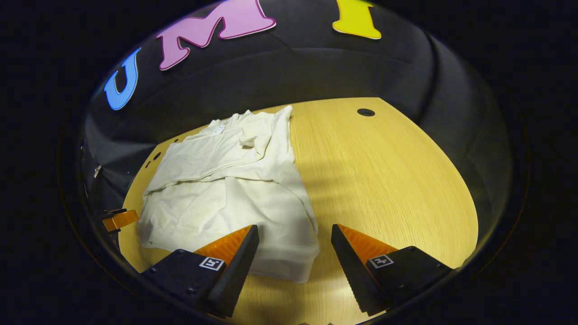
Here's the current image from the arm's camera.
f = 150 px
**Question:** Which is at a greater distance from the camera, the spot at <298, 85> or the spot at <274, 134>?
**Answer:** The spot at <298, 85>

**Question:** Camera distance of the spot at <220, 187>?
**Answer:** Roughly 24.9 cm

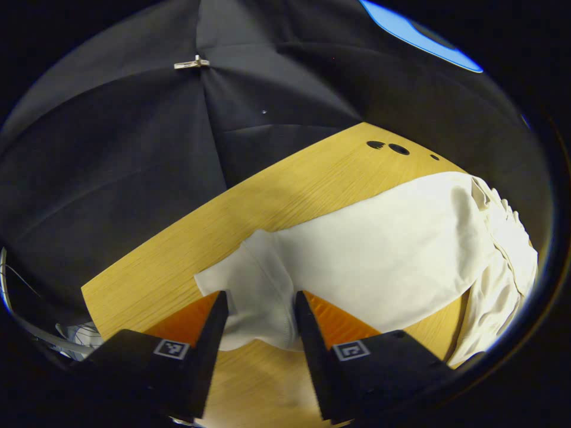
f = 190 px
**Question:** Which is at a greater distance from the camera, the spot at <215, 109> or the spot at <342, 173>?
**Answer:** The spot at <215, 109>

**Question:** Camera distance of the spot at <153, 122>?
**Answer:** Roughly 31.7 cm

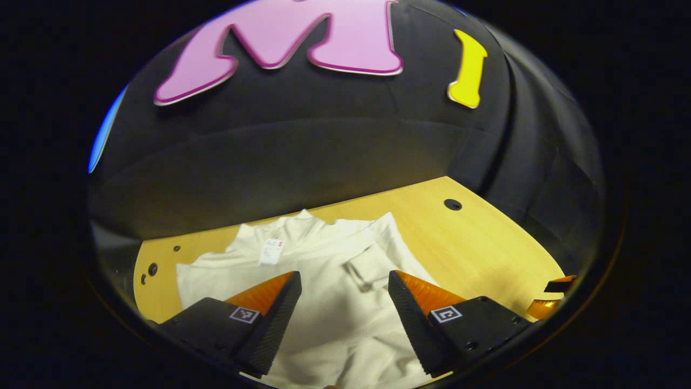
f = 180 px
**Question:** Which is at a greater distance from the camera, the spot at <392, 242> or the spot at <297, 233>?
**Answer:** The spot at <297, 233>

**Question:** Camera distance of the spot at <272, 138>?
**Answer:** Roughly 20.5 cm

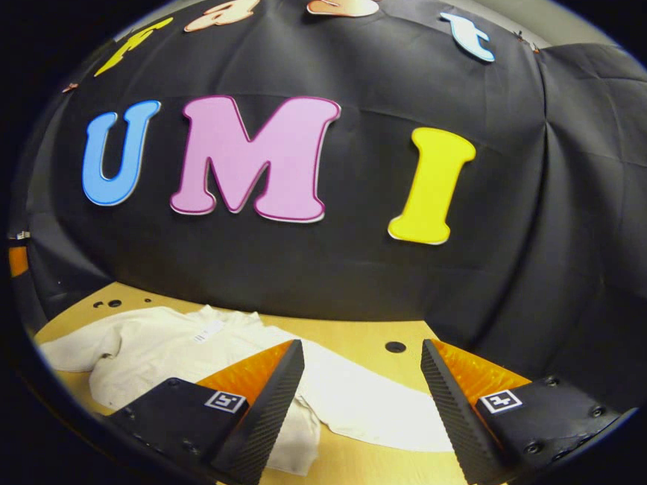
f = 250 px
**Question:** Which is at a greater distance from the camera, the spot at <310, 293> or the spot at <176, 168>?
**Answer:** The spot at <310, 293>

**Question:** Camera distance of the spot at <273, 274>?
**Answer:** Roughly 57.3 cm

